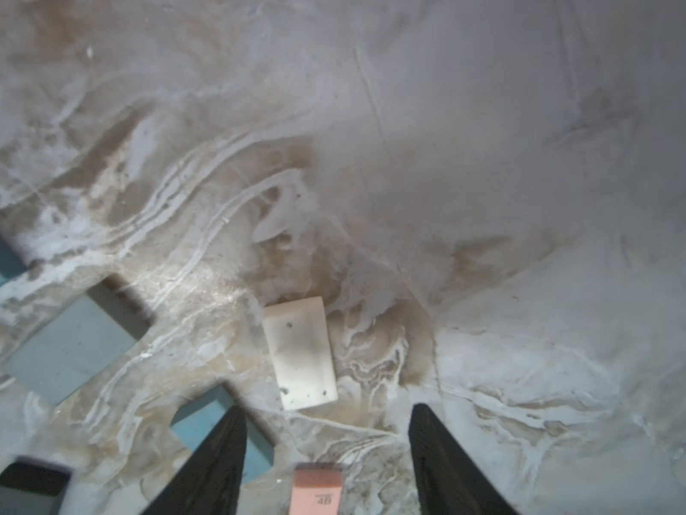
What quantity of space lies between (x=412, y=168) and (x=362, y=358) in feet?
0.264

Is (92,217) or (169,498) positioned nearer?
(169,498)

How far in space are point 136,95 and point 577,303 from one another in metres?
0.200

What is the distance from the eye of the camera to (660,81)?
11.8cm

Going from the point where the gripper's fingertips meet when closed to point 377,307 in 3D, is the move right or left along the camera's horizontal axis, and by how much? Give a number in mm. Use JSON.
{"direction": "right", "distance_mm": 19}

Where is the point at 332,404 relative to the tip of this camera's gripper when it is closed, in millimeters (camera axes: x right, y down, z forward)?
(-1, 16, 45)

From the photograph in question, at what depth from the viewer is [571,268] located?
13.8 centimetres

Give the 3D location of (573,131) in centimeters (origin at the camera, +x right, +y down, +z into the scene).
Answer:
(9.1, -4.7, 11.9)

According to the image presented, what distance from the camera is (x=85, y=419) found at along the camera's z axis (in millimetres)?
123

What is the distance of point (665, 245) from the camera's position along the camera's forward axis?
14.2cm

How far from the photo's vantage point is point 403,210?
11.7 centimetres

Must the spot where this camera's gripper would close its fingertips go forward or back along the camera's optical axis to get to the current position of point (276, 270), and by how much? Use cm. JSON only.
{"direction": "forward", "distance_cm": 2.1}

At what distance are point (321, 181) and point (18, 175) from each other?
0.337 ft

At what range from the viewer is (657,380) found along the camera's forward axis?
16.8 cm

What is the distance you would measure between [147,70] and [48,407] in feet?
0.447

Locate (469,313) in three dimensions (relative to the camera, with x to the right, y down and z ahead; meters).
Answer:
(0.058, 0.024, 0.137)

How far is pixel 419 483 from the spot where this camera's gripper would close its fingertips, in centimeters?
3.1

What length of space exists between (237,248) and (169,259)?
2.6cm

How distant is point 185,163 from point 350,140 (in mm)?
59

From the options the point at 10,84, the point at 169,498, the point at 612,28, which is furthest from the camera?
the point at 612,28

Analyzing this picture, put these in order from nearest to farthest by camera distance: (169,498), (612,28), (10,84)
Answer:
(169,498) < (10,84) < (612,28)

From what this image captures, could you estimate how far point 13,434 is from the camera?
12.0 cm

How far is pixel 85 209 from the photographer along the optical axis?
9.9cm

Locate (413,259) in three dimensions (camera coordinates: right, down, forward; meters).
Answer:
(0.029, 0.000, 0.124)

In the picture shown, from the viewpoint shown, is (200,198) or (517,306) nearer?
(200,198)

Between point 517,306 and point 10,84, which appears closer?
point 10,84

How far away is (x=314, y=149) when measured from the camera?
0.105 meters
